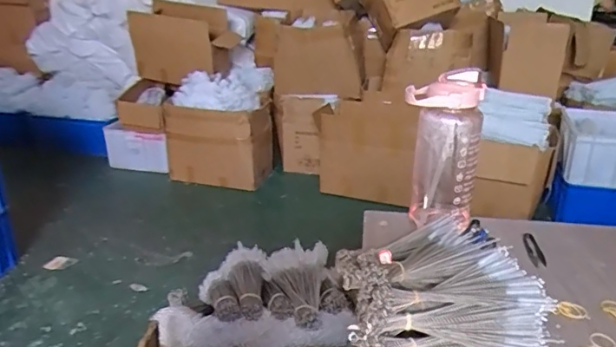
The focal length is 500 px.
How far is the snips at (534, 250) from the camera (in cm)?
87.3
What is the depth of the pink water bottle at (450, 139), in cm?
89.8
